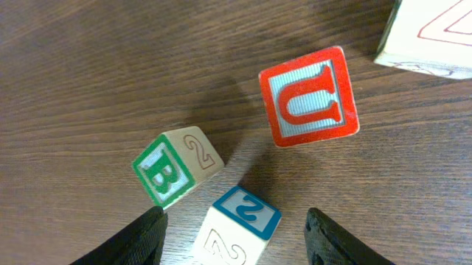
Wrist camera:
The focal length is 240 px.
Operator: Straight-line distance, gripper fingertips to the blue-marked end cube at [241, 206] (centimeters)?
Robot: That's about 2.2 centimeters.
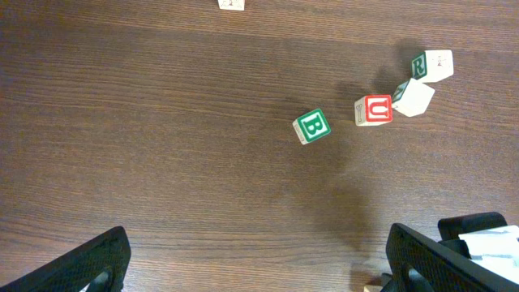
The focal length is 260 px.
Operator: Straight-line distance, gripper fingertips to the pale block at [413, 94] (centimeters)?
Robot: That's about 28.2 centimeters.
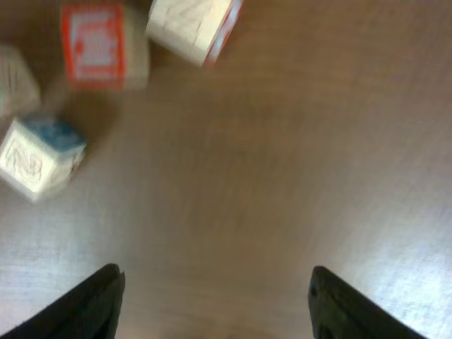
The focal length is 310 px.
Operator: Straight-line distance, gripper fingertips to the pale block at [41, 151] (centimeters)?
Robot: That's about 12.1 centimeters.
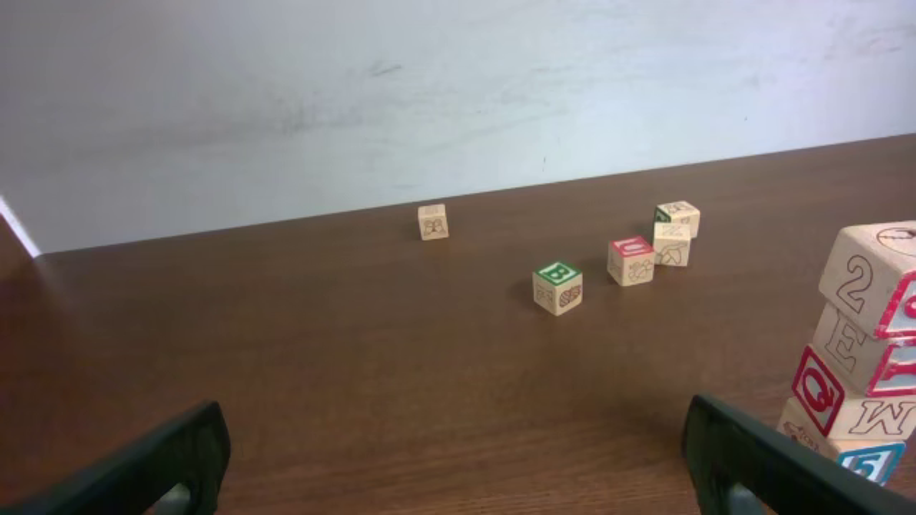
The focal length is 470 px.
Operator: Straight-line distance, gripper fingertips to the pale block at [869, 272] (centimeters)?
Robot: That's about 16.3 centimeters.
